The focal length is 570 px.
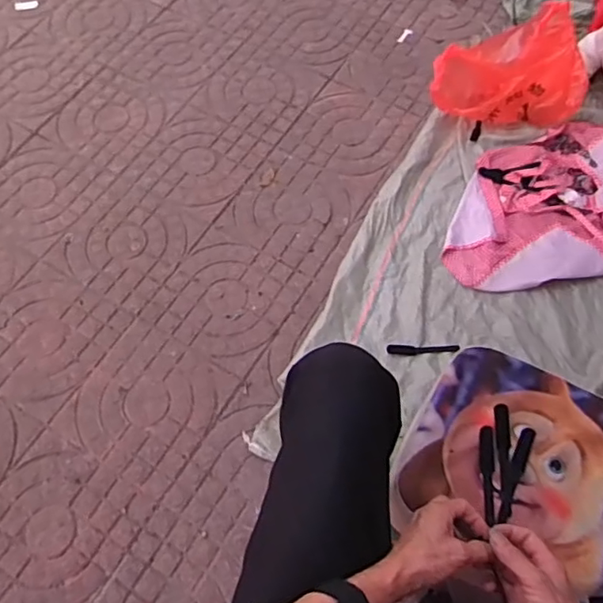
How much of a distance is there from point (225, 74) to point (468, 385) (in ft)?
3.324

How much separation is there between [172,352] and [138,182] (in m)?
0.417

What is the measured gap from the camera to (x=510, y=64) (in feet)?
4.084

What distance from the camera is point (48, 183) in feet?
4.145

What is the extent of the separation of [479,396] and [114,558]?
63.4cm

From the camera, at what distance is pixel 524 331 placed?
3.696 ft

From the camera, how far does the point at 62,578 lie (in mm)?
904

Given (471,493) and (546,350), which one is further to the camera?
(546,350)

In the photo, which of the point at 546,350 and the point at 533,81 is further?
the point at 533,81

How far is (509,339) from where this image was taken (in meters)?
1.117

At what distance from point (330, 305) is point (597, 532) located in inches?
22.91

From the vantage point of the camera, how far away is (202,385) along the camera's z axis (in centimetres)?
104.7

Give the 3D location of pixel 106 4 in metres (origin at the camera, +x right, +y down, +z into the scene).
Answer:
(-0.519, -0.790, 1.505)

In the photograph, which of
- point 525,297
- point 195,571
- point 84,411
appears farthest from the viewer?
point 525,297

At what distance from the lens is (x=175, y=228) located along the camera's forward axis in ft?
3.951

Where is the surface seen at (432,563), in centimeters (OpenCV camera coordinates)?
(12.3, 24.6, 53.0)

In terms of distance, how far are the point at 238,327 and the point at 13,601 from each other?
0.577 meters

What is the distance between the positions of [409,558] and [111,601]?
0.584 metres

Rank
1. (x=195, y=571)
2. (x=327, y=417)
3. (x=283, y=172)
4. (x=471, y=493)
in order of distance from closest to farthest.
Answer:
(x=327, y=417)
(x=471, y=493)
(x=195, y=571)
(x=283, y=172)

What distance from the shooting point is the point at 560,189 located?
4.155ft

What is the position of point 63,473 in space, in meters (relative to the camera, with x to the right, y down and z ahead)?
(-0.411, 0.298, 0.979)

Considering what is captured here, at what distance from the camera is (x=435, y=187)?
1.251 meters

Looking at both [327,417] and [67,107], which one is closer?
[327,417]
